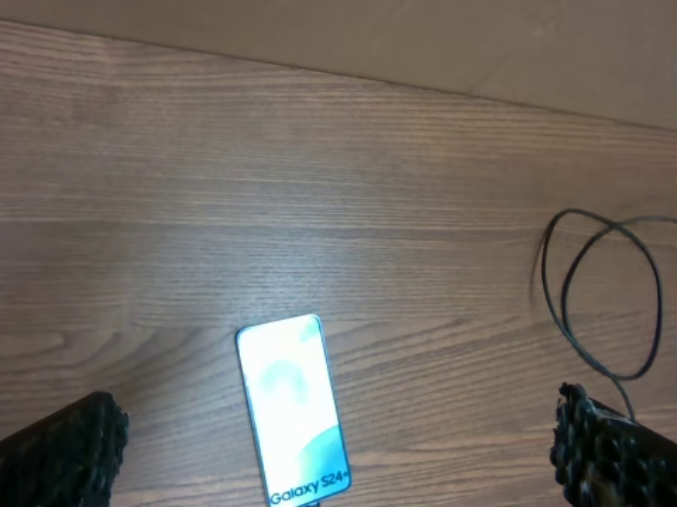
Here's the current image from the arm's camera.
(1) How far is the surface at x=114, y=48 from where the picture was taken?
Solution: Depth: 0.403 metres.
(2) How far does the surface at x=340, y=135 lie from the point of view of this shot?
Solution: The surface at x=340, y=135 sits about 0.468 metres away.
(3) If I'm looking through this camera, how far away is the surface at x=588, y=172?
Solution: The camera is 0.585 metres from the surface at x=588, y=172.
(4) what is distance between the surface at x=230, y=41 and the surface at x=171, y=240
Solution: The distance is about 0.191 metres.
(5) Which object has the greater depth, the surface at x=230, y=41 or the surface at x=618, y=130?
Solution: That's the surface at x=618, y=130.
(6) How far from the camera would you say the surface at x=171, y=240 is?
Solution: About 0.394 metres from the camera.
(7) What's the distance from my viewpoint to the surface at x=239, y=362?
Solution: It's about 0.397 metres away.
